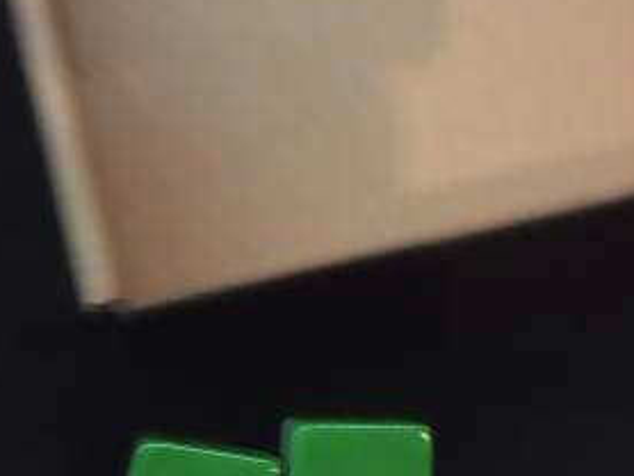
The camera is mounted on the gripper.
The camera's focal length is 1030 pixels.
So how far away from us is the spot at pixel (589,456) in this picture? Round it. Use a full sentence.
The distance from the camera to the spot at pixel (589,456) is 26 centimeters.
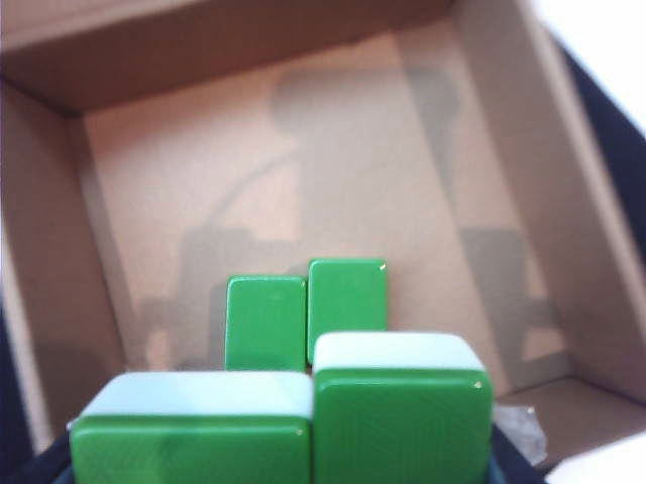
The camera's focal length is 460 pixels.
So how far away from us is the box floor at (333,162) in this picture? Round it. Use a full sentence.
The distance from the camera to the box floor at (333,162) is 21 centimeters.
